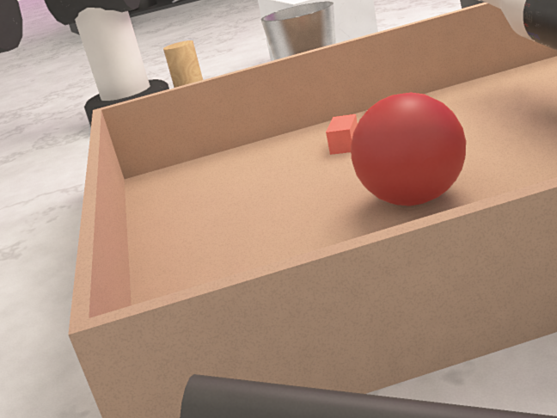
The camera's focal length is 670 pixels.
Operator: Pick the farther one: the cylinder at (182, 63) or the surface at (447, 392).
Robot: cylinder at (182, 63)
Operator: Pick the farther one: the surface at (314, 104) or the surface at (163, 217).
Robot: surface at (314, 104)
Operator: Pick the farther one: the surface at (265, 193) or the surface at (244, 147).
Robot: surface at (244, 147)
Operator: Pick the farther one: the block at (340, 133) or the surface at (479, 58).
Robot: surface at (479, 58)
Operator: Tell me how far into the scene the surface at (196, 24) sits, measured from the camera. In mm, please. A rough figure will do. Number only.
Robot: 1561
